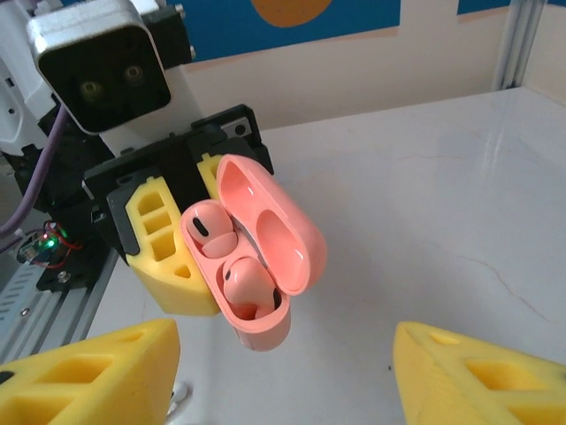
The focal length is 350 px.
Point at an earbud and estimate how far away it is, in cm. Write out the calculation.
Position in the image: (209, 223)
Edge pixels: (197, 204), (226, 254)
Size in pixels = √((226 - 197)² + (254 - 204)²) = 58 px
True size ≈ 2.0 cm
Depth = focal length · true size / size in pixels = 350 · 2.0 / 58 = 12.1 cm
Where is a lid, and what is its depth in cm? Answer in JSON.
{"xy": [292, 245], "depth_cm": 10.7}
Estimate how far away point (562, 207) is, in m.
0.389
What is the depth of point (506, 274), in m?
0.331
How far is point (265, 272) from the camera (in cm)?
10.7
